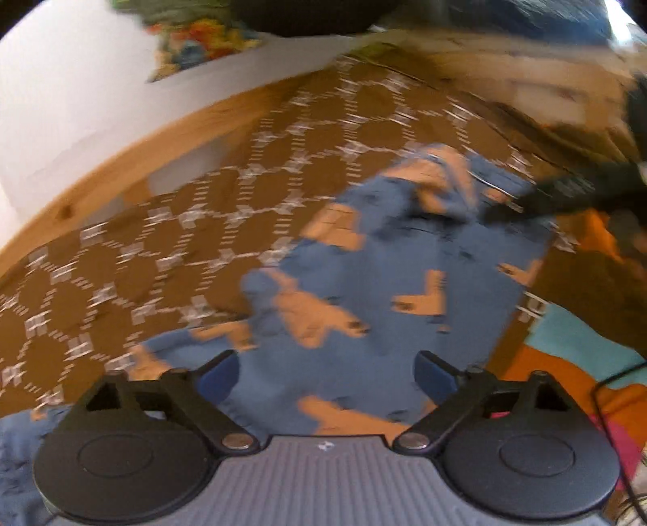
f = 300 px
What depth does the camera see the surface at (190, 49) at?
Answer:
38.1 centimetres
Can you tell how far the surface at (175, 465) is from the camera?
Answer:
4.6 centimetres
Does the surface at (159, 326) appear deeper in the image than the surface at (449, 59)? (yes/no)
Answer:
No
